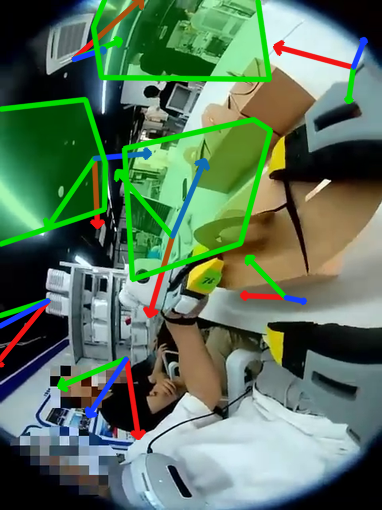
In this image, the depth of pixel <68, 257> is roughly 124.0 inches.
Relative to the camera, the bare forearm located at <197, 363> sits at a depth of 12.1 inches.
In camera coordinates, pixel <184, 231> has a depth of 22.3 inches.
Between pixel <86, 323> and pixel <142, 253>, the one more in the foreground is pixel <86, 323>.
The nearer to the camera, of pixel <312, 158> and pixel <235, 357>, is pixel <312, 158>.
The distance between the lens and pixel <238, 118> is 6.7 inches.
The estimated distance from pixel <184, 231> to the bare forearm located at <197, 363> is 16.0 inches.
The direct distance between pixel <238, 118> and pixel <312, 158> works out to 7.2 inches.
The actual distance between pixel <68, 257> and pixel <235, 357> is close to 162.2 inches.
